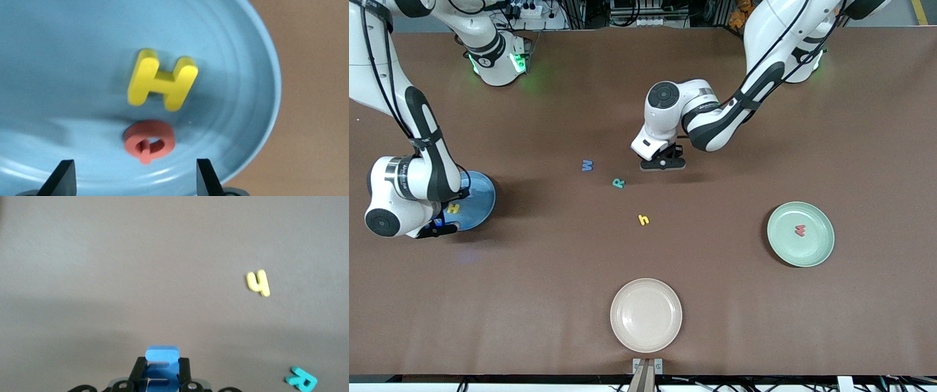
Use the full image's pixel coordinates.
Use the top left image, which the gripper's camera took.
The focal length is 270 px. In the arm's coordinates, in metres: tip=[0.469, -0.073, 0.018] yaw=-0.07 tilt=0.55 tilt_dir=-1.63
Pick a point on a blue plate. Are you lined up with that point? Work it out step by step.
Blue plate: pixel (34, 40)
Where the gripper would land: (136, 151)
Error right in the image ≈ -0.044 m
Error up in the image ≈ 0.081 m
Image right, in the arm's axes = (cos(yaw), sin(yaw)) = (cos(-0.07), sin(-0.07)) = (0.998, -0.070)
Image up, in the arm's axes = (-sin(yaw), cos(yaw)) = (0.070, 0.998)
Move = error right × image right + error up × image up = -0.044 × (0.998, -0.070) + 0.081 × (0.070, 0.998) = (-0.038, 0.084) m
Goal = tip + move = (0.469, -0.073) + (-0.038, 0.084) = (0.431, 0.011) m
Length of the move = √((-0.038)² + 0.084²) = 0.092 m
Lined up (within 0.02 m)? 0.092 ≥ 0.02, so no
